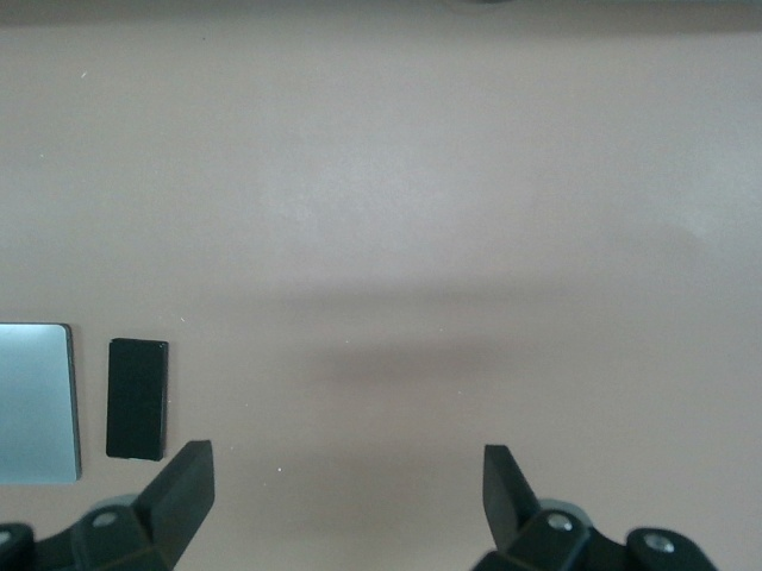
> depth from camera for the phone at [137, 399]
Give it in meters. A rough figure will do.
0.58 m or so.
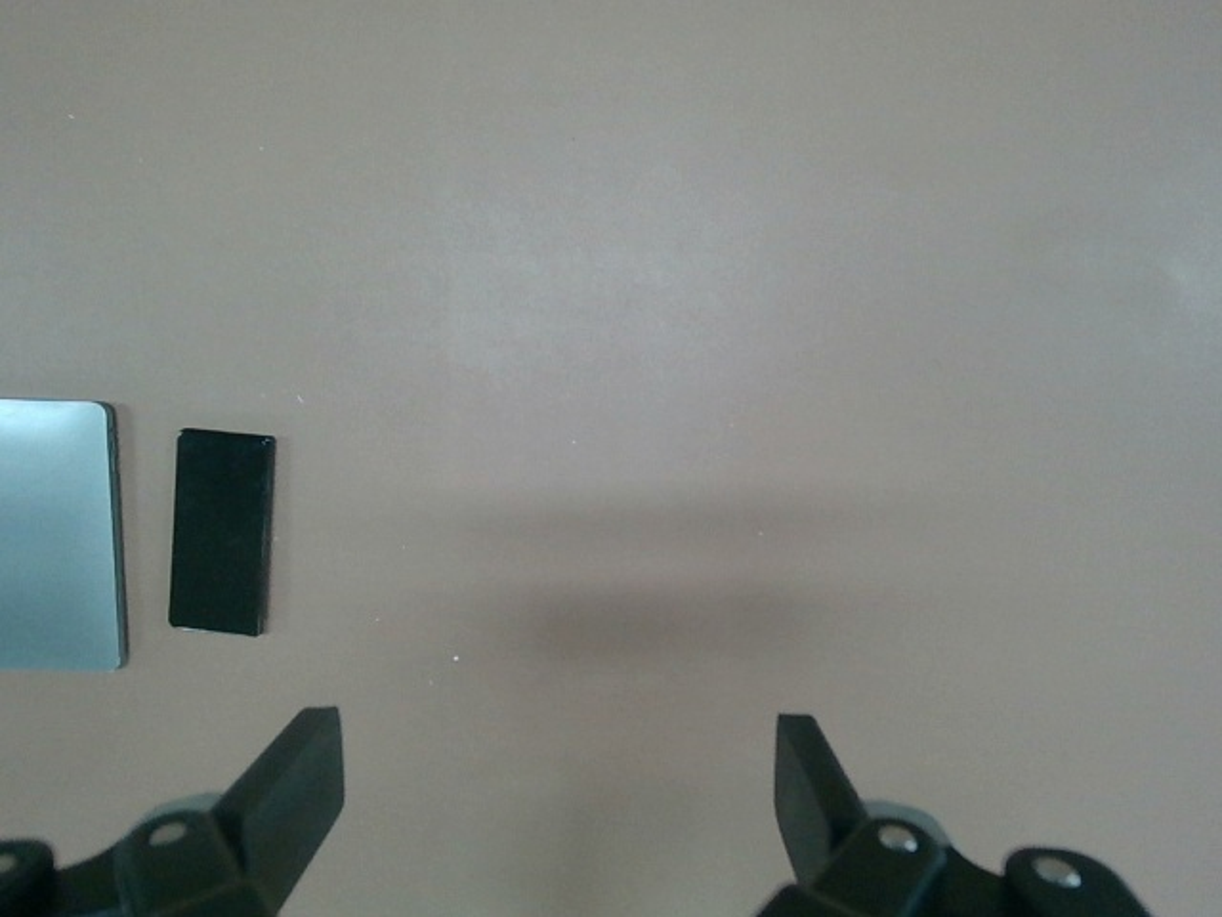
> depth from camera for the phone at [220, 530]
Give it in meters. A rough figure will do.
0.56 m or so.
